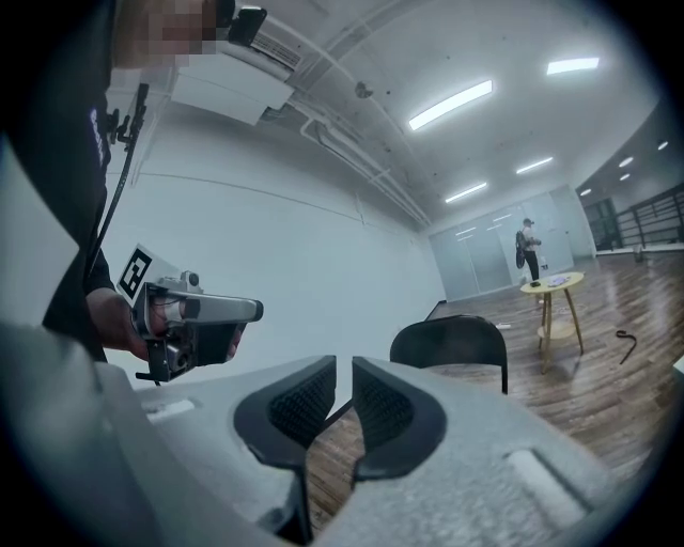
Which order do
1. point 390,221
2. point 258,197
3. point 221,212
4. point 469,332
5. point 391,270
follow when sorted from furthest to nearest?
point 390,221 > point 391,270 > point 258,197 > point 221,212 > point 469,332

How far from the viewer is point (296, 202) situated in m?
1.515

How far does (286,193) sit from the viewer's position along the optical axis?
1446 mm

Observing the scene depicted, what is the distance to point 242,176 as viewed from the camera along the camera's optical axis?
1.129 m

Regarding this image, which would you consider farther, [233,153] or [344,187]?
[344,187]

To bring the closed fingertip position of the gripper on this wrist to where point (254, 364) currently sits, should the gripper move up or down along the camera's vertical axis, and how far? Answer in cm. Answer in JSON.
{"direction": "down", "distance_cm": 52.4}

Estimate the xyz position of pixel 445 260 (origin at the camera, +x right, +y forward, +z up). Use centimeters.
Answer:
(316.2, 458.1, 49.1)

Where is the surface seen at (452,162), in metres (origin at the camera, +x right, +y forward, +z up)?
(2.719, 3.109, 2.849)

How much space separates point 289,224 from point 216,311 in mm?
1396

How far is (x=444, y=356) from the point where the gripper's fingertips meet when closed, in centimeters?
57.4

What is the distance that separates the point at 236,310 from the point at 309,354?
120.5 cm

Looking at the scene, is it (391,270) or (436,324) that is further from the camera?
(391,270)

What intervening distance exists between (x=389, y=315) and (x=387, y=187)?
6.840 feet

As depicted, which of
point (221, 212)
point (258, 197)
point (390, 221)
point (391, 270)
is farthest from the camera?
point (390, 221)

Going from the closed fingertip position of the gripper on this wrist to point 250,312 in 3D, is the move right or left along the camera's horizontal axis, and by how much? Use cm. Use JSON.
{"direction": "left", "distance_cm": 10.0}

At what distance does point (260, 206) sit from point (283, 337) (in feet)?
3.524

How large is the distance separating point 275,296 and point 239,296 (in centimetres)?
25.4

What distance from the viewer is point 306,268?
1407 millimetres

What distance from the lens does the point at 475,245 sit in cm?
395.6

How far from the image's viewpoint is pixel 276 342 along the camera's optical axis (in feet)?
3.405

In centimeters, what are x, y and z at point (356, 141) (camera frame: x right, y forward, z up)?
(18.0, 206.3, 208.1)

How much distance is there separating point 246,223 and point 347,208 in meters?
1.430

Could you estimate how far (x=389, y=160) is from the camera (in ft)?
9.528

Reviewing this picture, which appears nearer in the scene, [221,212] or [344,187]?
[221,212]

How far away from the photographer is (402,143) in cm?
253.3

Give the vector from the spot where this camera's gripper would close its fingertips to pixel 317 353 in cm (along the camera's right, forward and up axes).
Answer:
(-21.5, 114.3, -59.0)

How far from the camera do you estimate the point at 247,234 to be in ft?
3.569
